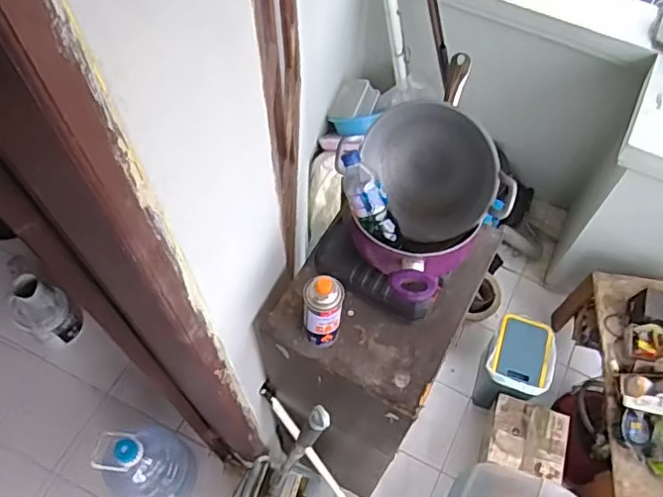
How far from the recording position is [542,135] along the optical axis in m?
2.590

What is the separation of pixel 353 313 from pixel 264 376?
35.8 centimetres

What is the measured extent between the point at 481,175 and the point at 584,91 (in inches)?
64.80

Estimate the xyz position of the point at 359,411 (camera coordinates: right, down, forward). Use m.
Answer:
(0.092, 0.533, 1.905)

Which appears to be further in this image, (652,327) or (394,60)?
(394,60)

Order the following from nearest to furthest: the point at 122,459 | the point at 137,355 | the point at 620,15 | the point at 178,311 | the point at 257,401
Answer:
the point at 178,311, the point at 137,355, the point at 257,401, the point at 122,459, the point at 620,15

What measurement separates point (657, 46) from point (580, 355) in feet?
3.772

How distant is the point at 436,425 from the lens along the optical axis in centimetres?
211.6

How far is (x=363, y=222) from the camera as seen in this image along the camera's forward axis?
1034 mm

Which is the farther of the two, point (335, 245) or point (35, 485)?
point (35, 485)

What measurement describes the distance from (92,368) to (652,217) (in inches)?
84.87

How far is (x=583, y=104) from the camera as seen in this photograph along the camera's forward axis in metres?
2.396

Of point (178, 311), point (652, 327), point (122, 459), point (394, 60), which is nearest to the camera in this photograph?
point (178, 311)

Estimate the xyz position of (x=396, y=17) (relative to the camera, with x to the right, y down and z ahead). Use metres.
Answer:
(0.255, -0.900, 2.261)

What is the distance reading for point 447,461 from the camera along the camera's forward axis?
2.040 metres

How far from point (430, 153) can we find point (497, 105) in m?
1.793

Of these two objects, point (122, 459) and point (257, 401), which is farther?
point (122, 459)

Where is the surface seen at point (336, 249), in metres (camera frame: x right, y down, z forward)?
(0.010, 0.003, 1.109)

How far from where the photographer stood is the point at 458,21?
8.227 ft

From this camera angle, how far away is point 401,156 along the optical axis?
108.4 cm

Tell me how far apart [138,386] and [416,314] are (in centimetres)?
141.0

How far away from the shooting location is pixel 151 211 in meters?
0.641

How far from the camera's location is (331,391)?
187.7 cm
